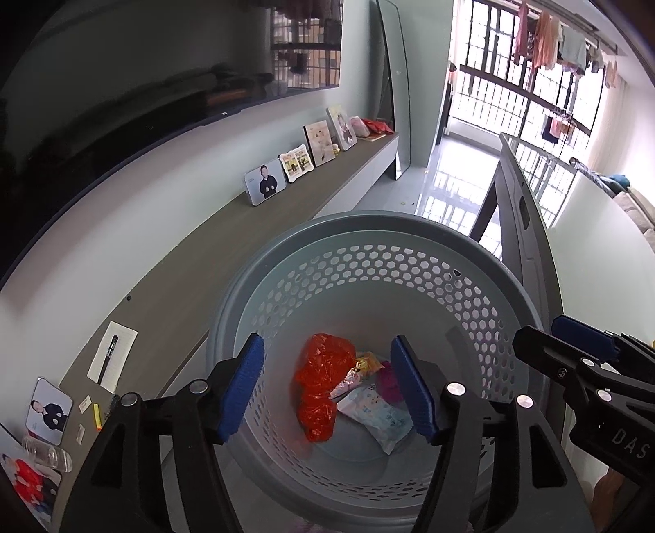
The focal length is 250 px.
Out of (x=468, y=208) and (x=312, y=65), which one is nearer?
(x=312, y=65)

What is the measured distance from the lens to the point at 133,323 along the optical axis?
0.484 meters

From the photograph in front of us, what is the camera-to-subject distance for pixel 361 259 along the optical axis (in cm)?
26.7

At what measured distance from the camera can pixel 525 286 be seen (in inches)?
11.03

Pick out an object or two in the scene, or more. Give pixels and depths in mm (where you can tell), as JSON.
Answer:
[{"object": "yellow-pink wrapper", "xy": [367, 363], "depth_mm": 367}, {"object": "pen", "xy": [107, 358]}, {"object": "grey perforated basket", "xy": [369, 229], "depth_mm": 243}, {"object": "long low TV console", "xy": [246, 246], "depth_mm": 671}, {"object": "red plastic bag", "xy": [321, 386], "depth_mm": 284}, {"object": "pale blue packet", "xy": [377, 422], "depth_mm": 300}]

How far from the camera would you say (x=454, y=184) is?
1.855 meters

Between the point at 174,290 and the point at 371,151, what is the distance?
110.0 centimetres

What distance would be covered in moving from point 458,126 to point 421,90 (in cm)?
168.7

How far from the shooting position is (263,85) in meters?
0.598

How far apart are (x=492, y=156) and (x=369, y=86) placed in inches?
88.85

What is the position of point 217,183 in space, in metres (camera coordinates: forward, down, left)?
(0.725, -0.295, 0.357)

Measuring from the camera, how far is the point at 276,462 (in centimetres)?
10.9

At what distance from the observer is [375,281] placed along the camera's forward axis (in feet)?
0.944

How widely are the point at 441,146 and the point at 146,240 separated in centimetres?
303.7

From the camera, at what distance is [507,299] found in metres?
0.182

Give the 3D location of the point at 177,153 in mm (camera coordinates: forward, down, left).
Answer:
(540, -330, 411)

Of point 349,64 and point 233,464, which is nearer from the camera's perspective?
point 233,464

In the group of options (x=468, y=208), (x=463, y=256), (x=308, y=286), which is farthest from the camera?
(x=468, y=208)
